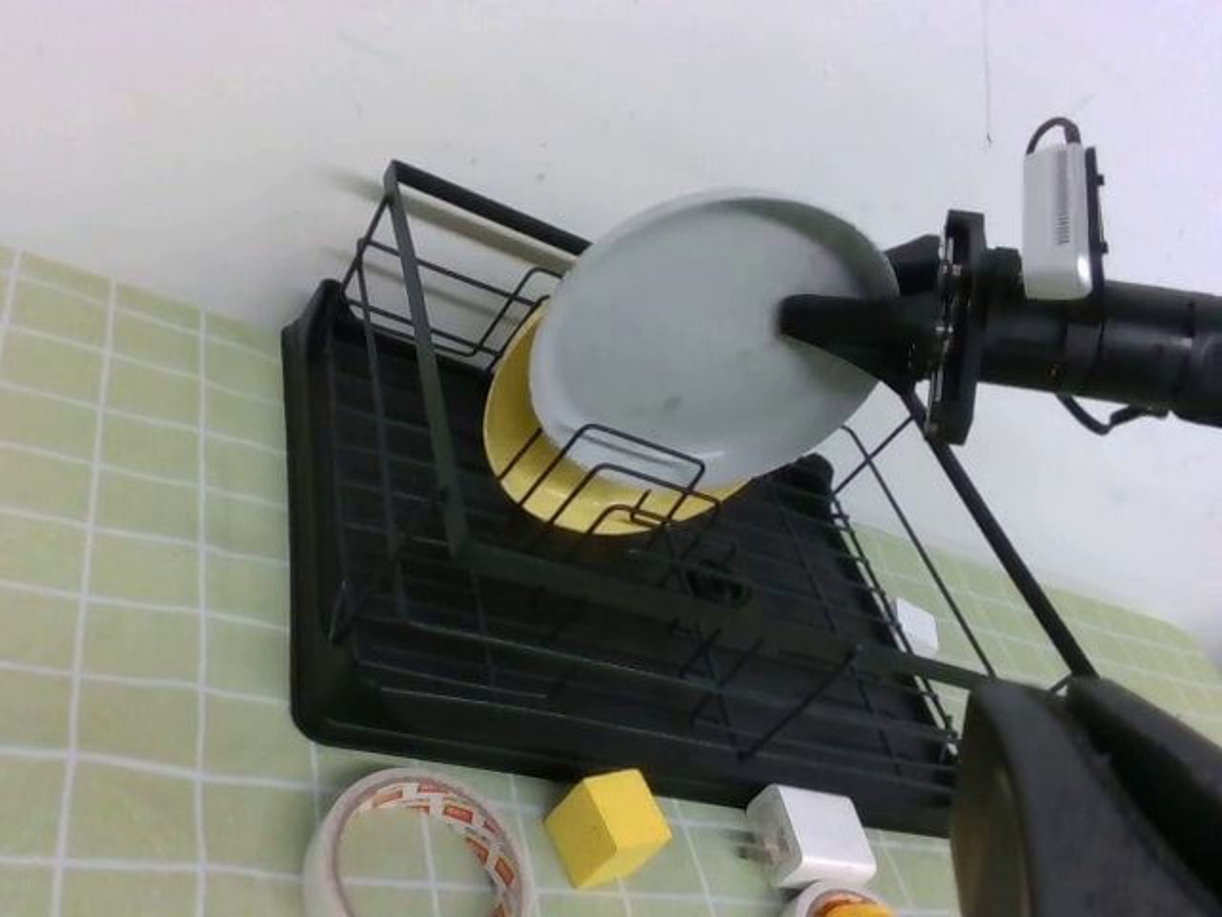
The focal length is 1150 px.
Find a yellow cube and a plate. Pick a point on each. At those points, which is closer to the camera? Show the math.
Yellow cube: pixel (608, 826), depth ≈ 51.3 cm
Plate: pixel (659, 348), depth ≈ 59.9 cm
Depths: 51.3 < 59.9
Closer: yellow cube
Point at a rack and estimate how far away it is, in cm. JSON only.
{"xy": [722, 650], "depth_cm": 69.5}
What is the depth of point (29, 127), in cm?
62.2
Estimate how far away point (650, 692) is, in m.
0.617
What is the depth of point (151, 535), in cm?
54.8
